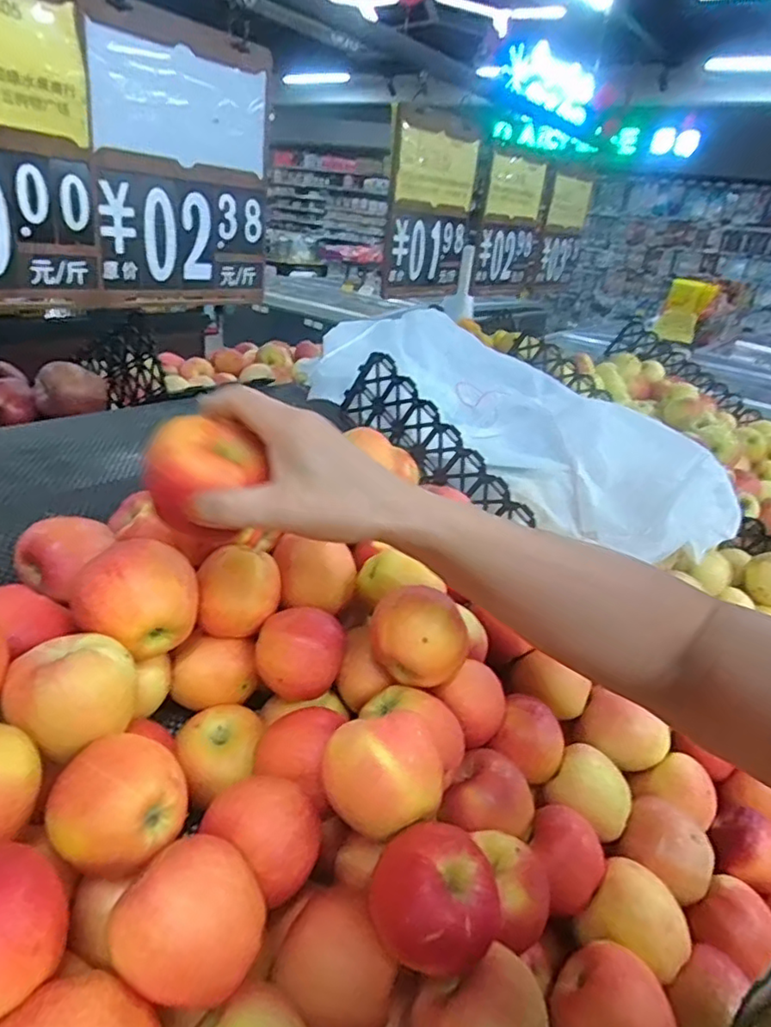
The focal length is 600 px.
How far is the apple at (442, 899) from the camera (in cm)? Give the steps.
Edge pixels: (435, 822), (435, 978)
Actual span: about 8.2 cm
Apparent span = 978 - 822 = 156 px
Distance from the camera = focal length * actual span / apparent span = 600 * 8.2 / 156 = 31.5 cm
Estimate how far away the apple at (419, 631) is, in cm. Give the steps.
Edge pixels: (420, 586), (420, 689)
Actual span: about 7.5 cm
Apparent span = 689 - 586 = 103 px
Distance from the camera = focal length * actual span / apparent span = 600 * 7.5 / 103 = 43.7 cm
